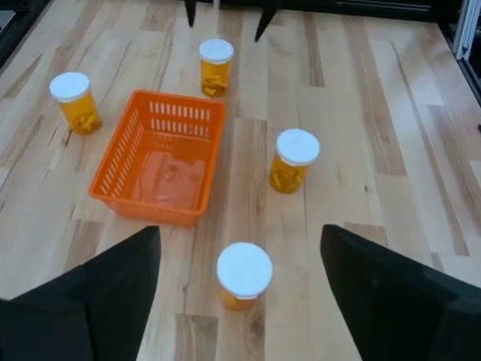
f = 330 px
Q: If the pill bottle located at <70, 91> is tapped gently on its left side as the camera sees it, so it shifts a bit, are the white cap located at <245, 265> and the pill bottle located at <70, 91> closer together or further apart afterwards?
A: closer together
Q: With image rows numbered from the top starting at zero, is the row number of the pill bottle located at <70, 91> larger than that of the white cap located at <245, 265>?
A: no
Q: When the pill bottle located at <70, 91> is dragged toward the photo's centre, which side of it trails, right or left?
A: left
